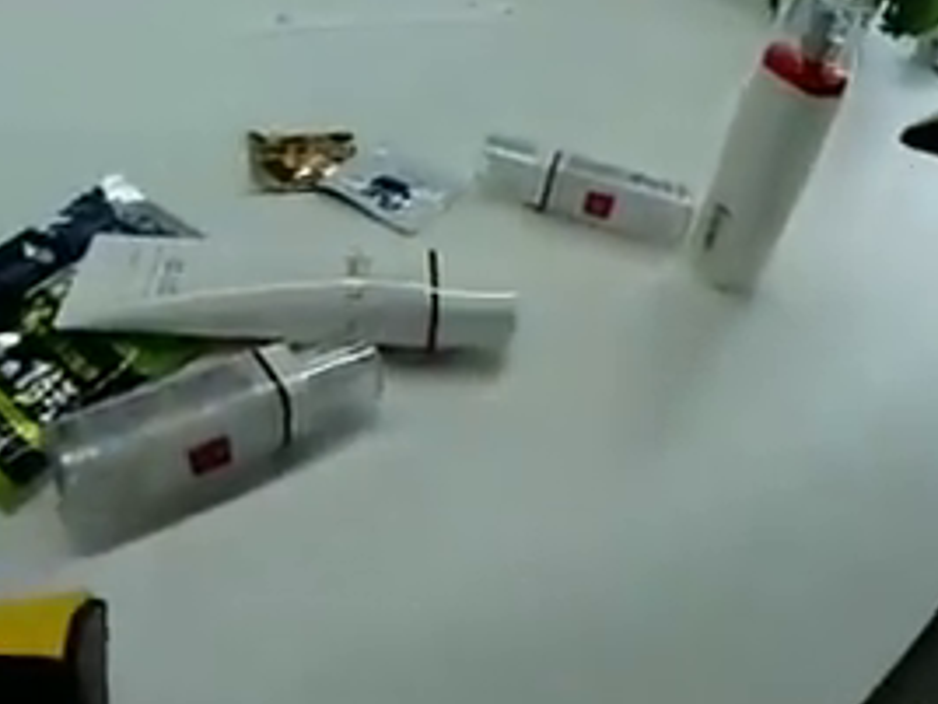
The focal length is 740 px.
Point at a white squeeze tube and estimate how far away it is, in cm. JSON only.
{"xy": [138, 285], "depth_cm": 27.0}
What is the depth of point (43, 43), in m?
0.453
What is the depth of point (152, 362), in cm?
25.8
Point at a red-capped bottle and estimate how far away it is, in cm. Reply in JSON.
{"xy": [789, 103], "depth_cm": 33.8}
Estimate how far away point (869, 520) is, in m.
0.284
